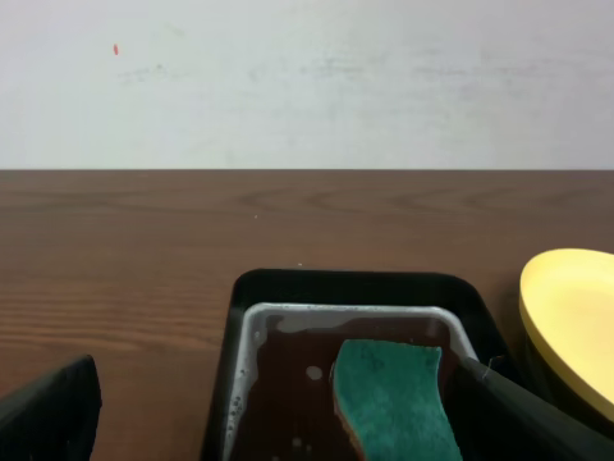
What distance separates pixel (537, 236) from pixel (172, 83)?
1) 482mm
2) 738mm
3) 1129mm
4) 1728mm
1)
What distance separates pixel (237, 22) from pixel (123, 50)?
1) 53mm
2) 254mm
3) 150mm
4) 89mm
3)
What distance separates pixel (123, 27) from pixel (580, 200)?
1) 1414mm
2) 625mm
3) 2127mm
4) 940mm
2)
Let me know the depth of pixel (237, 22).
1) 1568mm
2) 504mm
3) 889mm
2)
